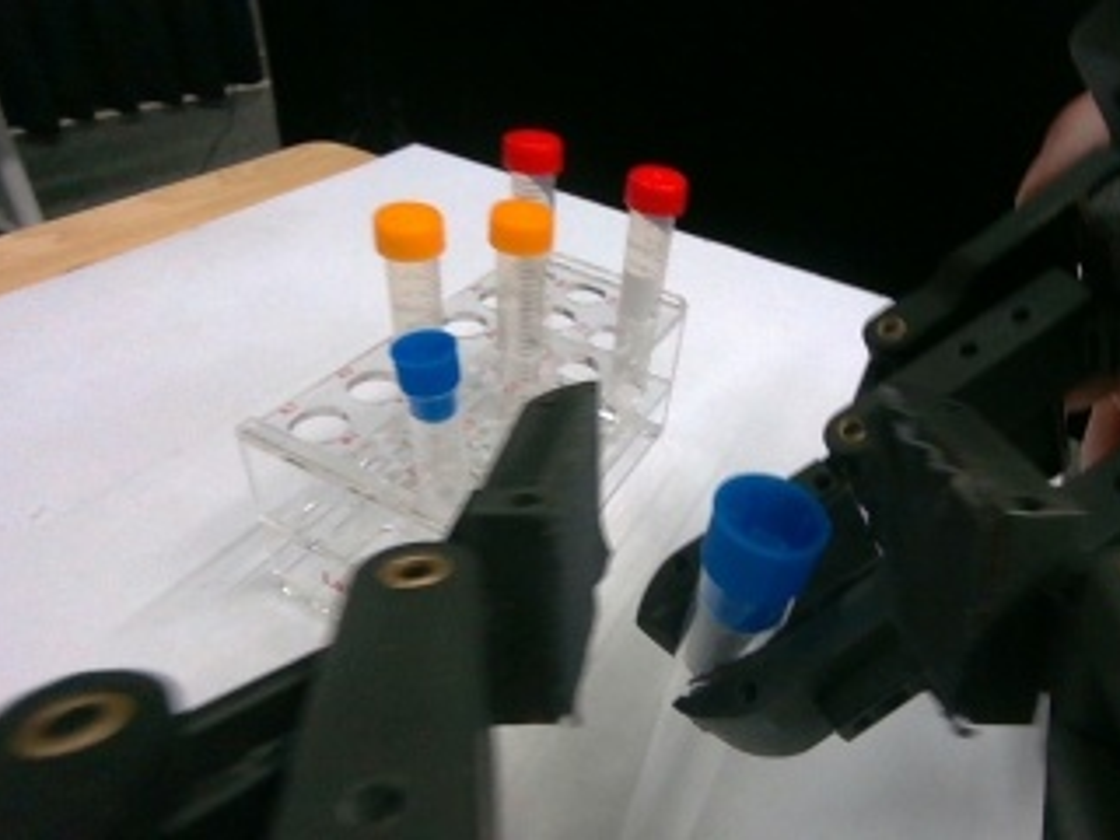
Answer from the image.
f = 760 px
Can you measure the blue cap at pixel (768, 533) to the orange cap at pixel (407, 218)? A rough figure will do.
17 centimeters

how wide is the orange cap at pixel (407, 218), more than 0.8 centimeters?
Yes

how big is the blue cap at pixel (768, 533) lengthwise
A rough figure will do.
2 centimeters

How far away from the viewer does the orange cap at pixel (407, 218) sit? A rough figure will do.
23 centimeters

